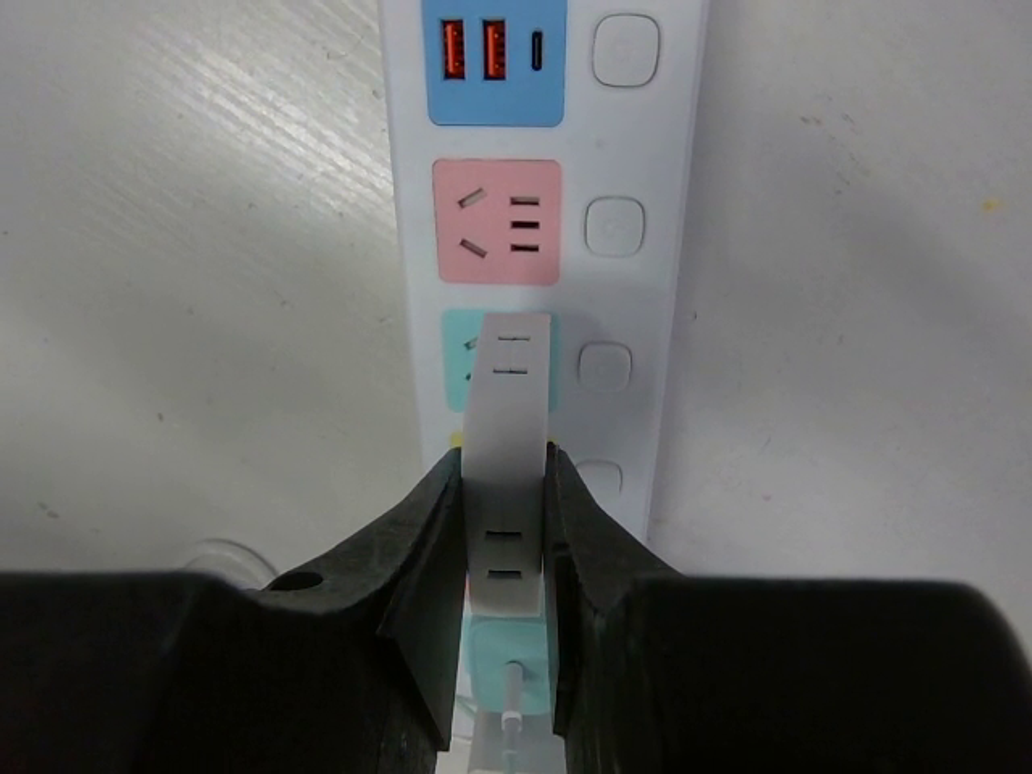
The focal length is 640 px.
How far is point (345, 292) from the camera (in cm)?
21.5
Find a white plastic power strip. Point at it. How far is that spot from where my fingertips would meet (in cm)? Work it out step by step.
Where the fingertips would meet: at (506, 462), depth ≈ 14.9 cm
White plastic power strip: at (542, 113), depth ≈ 15.4 cm
Forward = object depth - fingertip depth = 15.4 - 14.9 = 0.5 cm
Right of the fingertips ≈ 0.9 cm
Down from the fingertips ≈ -8.5 cm
Distance = sqrt(forward^2 + right^2 + down^2) = sqrt(0.5^2 + 0.9^2 + (-8.5)^2) = 8.6 cm
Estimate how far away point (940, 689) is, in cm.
3.2
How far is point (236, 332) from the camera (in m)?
0.225
